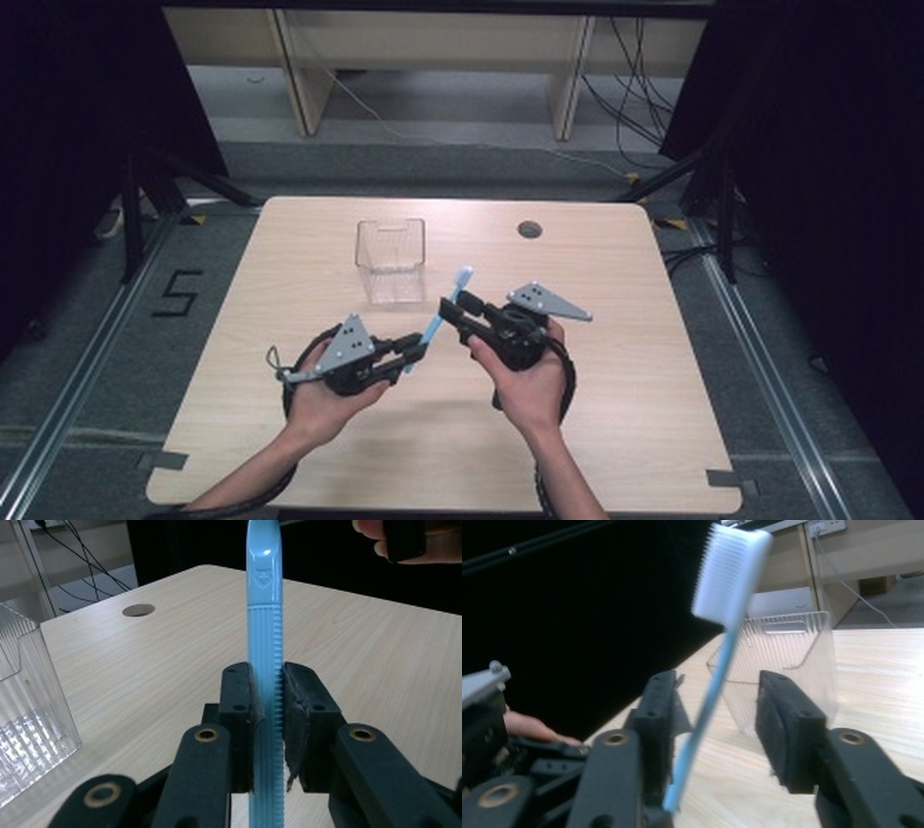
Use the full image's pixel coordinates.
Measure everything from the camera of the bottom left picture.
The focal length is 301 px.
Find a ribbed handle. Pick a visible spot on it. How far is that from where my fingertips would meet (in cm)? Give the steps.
Where the fingertips would meet: at (269, 683), depth: about 11.2 cm
Ribbed handle: at (266, 649), depth: about 9.6 cm
Ahead = object depth - fingertip depth = 9.6 - 11.2 = -1.6 cm
Right of the fingertips: about -0.3 cm
Down from the fingertips: about -1.2 cm
Total distance = sqrt(ahead^2 + right^2 + down^2) = sqrt((-1.6)^2 + (-0.3)^2 + (-1.2)^2) = 2.0 cm
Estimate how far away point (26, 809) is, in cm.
19.1
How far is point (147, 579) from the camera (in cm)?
151.2
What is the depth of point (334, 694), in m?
0.29
